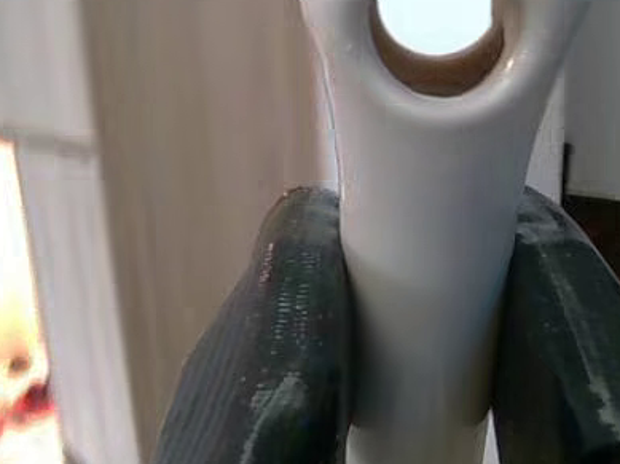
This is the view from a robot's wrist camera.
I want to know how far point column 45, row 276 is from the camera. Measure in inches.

The distance between the lens and point column 45, row 276 is 49.4 inches.

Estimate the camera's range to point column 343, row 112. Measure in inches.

From where the picture was taken, point column 343, row 112 is about 2.5 inches away.

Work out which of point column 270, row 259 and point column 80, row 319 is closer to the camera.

Of point column 270, row 259 and point column 80, row 319, the shallower in depth is point column 270, row 259.

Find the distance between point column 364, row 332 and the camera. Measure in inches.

The z-distance from the camera to point column 364, row 332 is 3.0 inches.

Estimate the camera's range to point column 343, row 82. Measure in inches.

The camera's distance to point column 343, row 82 comes out to 2.5 inches.

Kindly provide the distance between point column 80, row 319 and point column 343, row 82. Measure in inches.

Point column 80, row 319 and point column 343, row 82 sit about 46.7 inches from each other.

